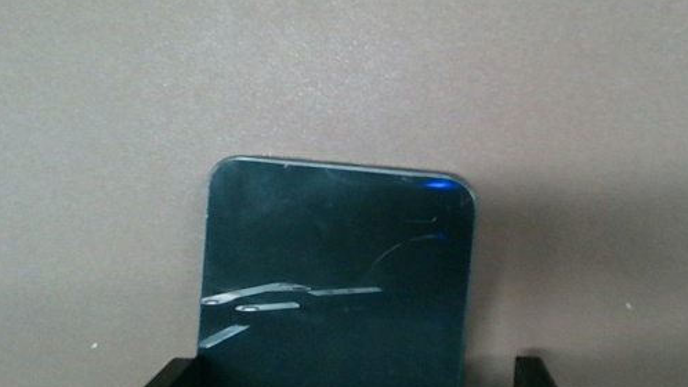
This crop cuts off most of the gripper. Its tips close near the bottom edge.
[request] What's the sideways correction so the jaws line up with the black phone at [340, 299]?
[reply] Maybe 0.5 cm left.
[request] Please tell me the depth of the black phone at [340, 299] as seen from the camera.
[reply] 14.4 cm.
